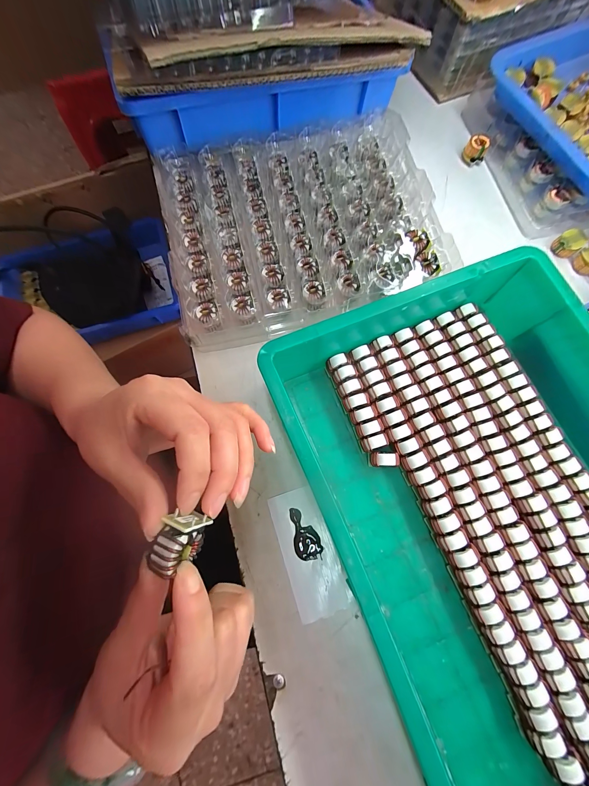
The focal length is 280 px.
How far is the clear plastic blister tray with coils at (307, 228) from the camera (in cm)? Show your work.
Opposite edges: (168, 256), (434, 201)
True span ≈ 32.5 cm
Span in the image = √((434 - 168)² + (256 - 201)²) = 272 px
Distance = focal length × true span / span in the image = 280 × 32.5 / 272 = 33.5 cm
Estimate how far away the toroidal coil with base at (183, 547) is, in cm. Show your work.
Opposite edges: (194, 511), (160, 577)
True span ≈ 3.4 cm
Span in the image = √((194 - 160)² + (577 - 511)²) = 74 px
Distance = focal length × true span / span in the image = 280 × 3.4 / 74 = 12.9 cm
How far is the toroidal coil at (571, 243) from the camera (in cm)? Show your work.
Opposite edges: (553, 255), (584, 231)
True span ≈ 4.8 cm
Span in the image = √((584 - 553)² + (255 - 231)²) = 39 px
Distance = focal length × true span / span in the image = 280 × 4.8 / 39 = 34.5 cm
